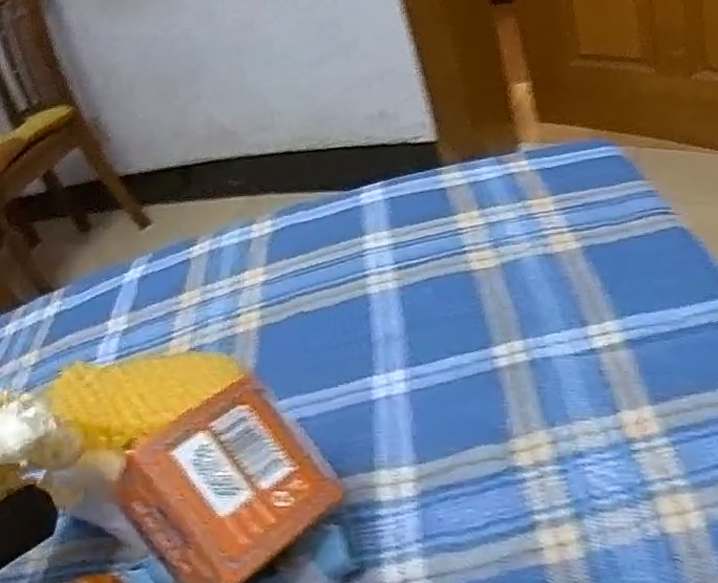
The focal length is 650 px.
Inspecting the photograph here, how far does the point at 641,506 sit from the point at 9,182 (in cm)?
168.5

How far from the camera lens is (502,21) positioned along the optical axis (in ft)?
5.397

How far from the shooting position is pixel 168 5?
4.833 ft

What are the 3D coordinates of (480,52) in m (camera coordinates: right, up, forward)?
(0.254, 0.541, 1.365)

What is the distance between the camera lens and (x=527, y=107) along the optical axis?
168.2cm

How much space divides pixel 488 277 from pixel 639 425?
10.6cm

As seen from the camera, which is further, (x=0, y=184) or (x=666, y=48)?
(x=0, y=184)

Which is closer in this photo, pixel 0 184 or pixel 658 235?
pixel 658 235

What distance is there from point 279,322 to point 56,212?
2.132m

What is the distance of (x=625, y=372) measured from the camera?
218 mm

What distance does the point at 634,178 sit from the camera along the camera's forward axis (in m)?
0.325

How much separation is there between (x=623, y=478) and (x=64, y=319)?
334 mm

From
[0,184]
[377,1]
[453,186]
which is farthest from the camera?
[0,184]

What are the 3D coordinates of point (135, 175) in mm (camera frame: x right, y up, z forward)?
(-697, 387, 1954)

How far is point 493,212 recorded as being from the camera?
0.329 m

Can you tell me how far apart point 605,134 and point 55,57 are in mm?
1446

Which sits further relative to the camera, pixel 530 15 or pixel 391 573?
pixel 530 15

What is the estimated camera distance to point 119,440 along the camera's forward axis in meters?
0.219

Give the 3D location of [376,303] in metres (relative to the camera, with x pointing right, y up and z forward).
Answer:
(0.008, -0.005, 0.292)

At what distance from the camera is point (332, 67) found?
1428 millimetres

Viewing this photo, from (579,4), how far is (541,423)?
1461 mm

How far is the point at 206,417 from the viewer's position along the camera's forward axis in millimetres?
166

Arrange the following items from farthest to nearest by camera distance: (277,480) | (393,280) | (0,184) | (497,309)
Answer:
(0,184), (393,280), (497,309), (277,480)
